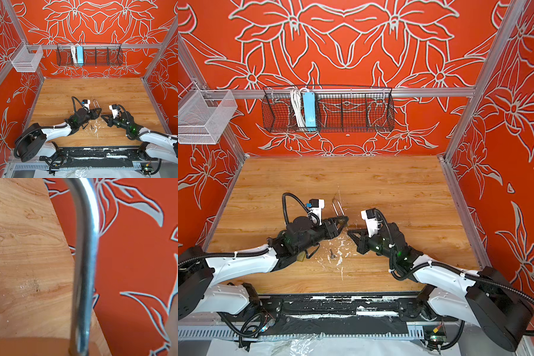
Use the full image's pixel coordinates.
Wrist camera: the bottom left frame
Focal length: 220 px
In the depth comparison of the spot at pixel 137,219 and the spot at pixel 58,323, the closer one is the spot at pixel 58,323.
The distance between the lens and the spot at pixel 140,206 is 676 mm.
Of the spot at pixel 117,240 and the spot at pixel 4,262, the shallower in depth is the spot at pixel 4,262.
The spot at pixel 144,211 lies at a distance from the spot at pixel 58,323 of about 393 mm.
